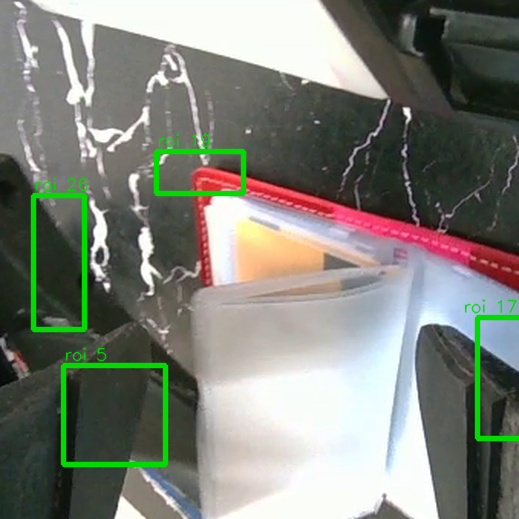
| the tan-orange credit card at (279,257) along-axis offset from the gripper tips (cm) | 4 |
